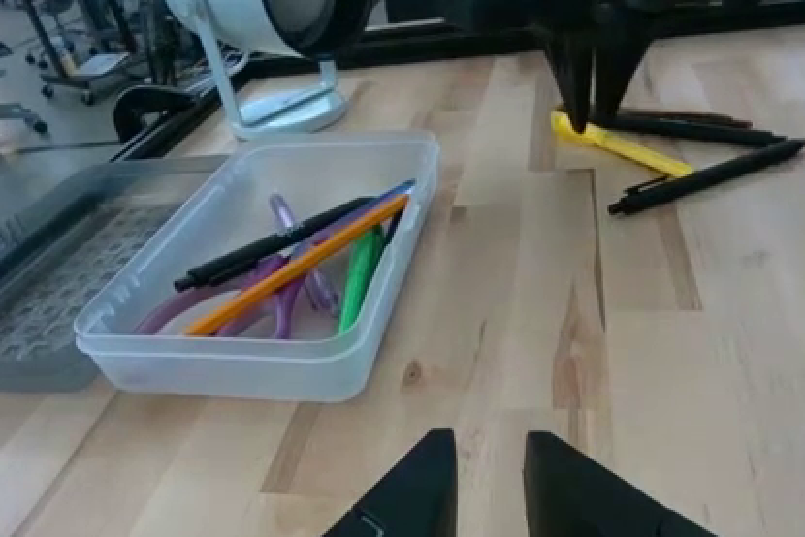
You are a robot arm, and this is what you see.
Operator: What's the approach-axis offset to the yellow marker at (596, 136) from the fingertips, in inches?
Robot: 14.0 in
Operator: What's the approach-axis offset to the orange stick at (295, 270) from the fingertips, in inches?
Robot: 8.2 in
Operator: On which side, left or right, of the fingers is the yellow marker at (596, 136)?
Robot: right
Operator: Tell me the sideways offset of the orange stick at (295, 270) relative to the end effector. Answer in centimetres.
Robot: 7.8 cm left
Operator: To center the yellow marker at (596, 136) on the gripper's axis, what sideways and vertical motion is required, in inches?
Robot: 4.0 in right, 1.7 in up
